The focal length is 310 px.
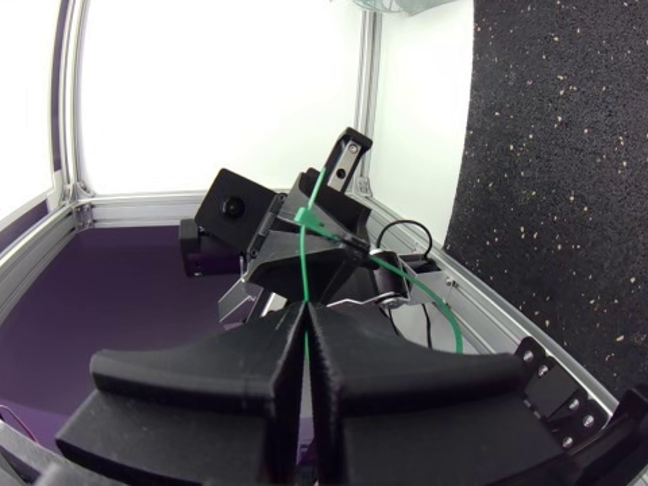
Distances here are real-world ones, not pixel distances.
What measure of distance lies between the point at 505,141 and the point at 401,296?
0.256m

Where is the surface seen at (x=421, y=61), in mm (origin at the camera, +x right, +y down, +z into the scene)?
(195, -349, 500)

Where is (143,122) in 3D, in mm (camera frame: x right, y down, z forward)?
(-428, -285, 599)

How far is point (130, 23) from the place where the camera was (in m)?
0.478

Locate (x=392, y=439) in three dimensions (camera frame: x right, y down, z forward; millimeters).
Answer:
(10, 27, 35)

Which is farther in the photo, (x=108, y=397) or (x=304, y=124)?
(x=304, y=124)

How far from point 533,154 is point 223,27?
68.3 centimetres

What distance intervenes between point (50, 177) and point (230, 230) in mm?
645

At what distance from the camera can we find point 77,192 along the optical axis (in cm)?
56.7

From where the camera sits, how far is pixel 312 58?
25.73 inches

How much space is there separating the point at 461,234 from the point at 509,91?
23.0cm

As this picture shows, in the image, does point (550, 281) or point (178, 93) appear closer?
point (550, 281)

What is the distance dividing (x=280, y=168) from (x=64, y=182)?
1.854 ft

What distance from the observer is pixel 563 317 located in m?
0.268

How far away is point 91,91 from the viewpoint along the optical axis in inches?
20.30

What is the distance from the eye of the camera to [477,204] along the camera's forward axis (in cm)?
41.0

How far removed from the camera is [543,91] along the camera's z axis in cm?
26.3

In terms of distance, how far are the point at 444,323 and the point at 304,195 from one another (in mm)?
448

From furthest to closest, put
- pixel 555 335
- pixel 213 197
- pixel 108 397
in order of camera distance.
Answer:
1. pixel 555 335
2. pixel 213 197
3. pixel 108 397

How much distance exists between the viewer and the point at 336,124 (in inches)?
29.20

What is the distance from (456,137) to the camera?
1.464 ft

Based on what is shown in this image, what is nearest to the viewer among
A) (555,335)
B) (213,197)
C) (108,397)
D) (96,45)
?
(108,397)

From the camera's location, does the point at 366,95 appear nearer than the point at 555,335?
No
